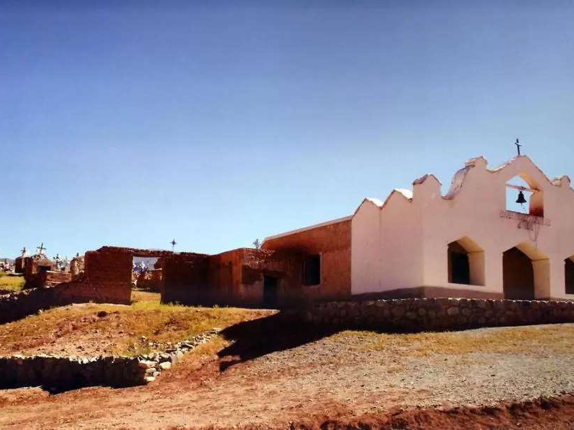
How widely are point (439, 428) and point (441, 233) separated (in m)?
12.0

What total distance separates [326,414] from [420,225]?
11.0 metres

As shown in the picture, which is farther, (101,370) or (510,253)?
(510,253)

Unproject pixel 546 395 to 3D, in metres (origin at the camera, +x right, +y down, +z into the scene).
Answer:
(4.01, 2.79, 9.31)

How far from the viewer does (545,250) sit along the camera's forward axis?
2217cm

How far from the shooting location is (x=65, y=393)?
14.7 meters

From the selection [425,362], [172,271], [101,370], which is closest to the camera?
[425,362]

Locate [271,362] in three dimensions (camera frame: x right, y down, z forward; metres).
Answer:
(-0.39, 3.70, 14.86)

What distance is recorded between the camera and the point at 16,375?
645 inches

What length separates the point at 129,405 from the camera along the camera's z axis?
41.1 ft

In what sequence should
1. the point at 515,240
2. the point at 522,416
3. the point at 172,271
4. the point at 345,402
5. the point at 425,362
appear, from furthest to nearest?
the point at 172,271, the point at 515,240, the point at 425,362, the point at 345,402, the point at 522,416

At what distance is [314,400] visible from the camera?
1077cm

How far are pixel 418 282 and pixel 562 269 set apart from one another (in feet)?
22.5

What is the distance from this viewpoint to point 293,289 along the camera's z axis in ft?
82.9

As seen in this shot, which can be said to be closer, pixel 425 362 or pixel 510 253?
pixel 425 362

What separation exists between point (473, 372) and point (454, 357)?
5.55ft

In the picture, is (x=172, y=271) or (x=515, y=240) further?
(x=172, y=271)

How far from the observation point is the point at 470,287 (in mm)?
20078

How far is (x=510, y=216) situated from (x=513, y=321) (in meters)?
5.19

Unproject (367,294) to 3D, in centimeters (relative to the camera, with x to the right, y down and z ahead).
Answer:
(289, 287, 2152)

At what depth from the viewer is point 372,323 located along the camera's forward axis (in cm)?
1789

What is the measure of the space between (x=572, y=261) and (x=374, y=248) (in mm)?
8539

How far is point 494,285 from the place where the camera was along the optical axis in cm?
2065
